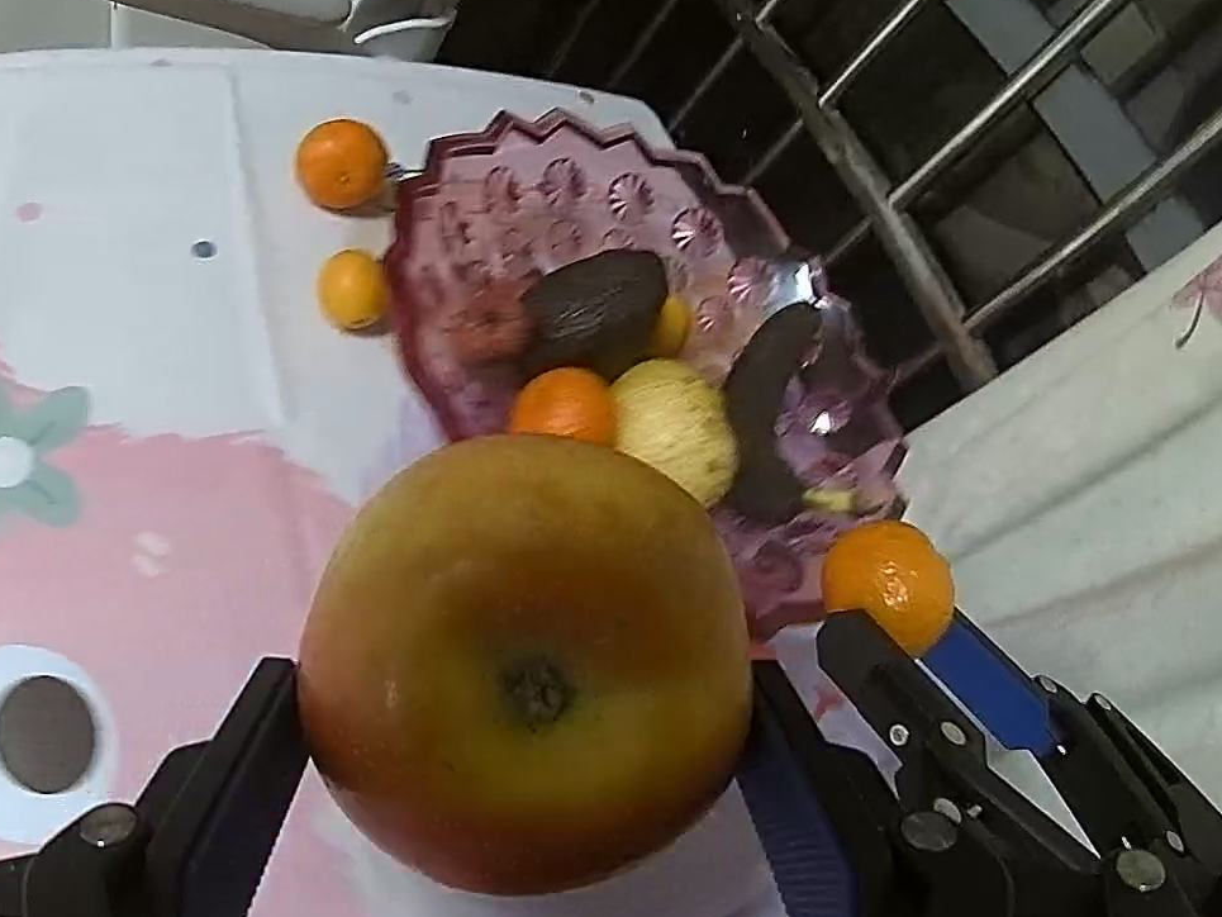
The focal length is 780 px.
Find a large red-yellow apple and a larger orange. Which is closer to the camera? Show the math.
Large red-yellow apple: at (523, 642), depth ≈ 9.5 cm
Larger orange: at (881, 568), depth ≈ 18.5 cm
Depths: 9.5 < 18.5
Closer: large red-yellow apple
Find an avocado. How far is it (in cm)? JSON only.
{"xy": [593, 310], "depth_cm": 32.7}
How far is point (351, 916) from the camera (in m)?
0.239
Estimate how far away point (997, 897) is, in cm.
6.0
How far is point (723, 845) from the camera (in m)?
0.309
